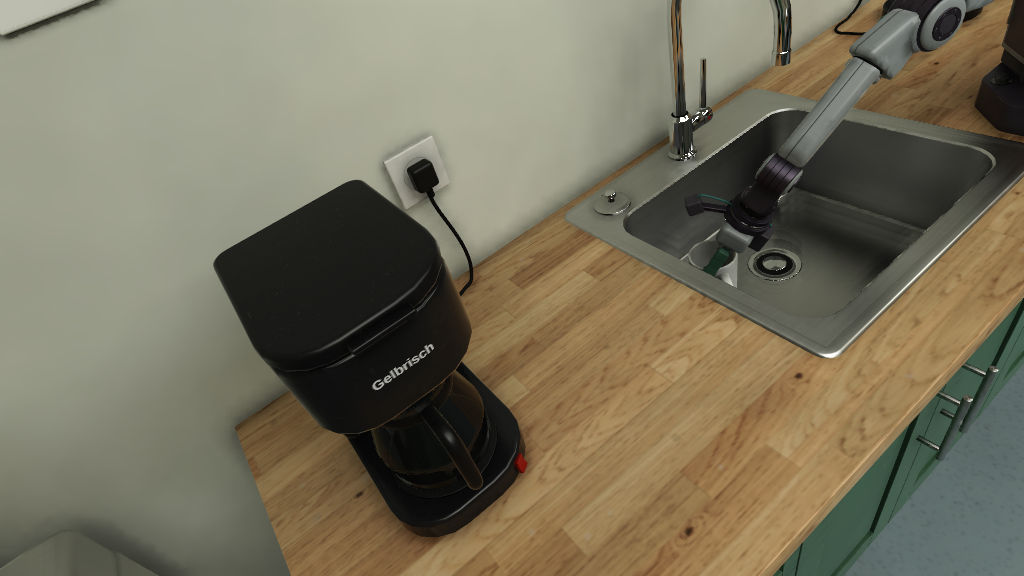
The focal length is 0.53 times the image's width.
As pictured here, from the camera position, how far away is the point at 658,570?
548 millimetres

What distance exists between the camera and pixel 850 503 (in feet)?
2.923

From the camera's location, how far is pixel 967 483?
135.8cm

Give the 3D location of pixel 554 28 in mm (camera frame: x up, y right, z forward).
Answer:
(400, 66, 863)

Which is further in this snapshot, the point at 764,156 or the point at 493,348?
the point at 764,156

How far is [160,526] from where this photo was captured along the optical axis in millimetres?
840

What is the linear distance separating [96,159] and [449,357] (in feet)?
1.466

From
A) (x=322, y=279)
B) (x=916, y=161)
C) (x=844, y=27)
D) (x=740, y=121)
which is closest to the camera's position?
(x=322, y=279)

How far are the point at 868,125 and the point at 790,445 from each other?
0.679m

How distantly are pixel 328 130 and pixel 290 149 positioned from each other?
5.5 cm

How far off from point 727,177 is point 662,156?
0.137 m

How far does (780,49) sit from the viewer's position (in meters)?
0.779

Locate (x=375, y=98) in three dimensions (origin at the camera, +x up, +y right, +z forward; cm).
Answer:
(25.4, -18.3, 74.8)

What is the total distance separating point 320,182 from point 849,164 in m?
0.945

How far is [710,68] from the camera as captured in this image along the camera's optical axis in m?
1.112

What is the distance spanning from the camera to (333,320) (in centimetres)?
44.9

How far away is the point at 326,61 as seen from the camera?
69.3cm

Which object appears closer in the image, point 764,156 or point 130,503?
point 130,503

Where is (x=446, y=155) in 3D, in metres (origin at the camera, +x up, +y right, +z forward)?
(0.201, -0.099, 0.849)

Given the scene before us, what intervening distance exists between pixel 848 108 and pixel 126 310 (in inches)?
36.96

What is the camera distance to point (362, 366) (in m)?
0.458

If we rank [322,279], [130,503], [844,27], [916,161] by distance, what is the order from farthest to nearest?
1. [844,27]
2. [916,161]
3. [130,503]
4. [322,279]
